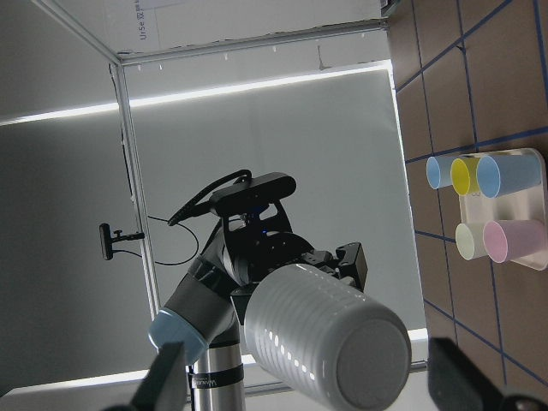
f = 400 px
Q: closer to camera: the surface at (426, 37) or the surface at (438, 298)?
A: the surface at (426, 37)
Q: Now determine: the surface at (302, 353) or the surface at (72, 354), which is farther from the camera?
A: the surface at (72, 354)
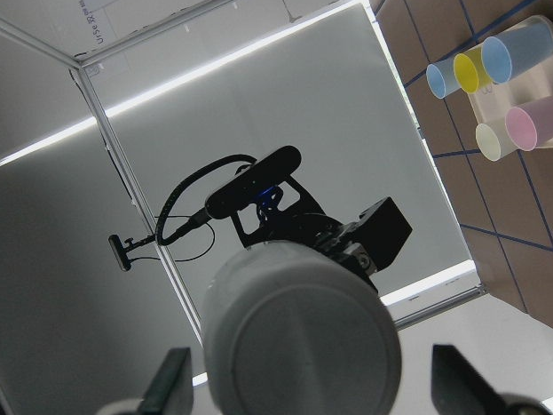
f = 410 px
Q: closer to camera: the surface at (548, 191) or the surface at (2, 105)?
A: the surface at (548, 191)
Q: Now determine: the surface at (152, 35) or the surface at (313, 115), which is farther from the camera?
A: the surface at (313, 115)
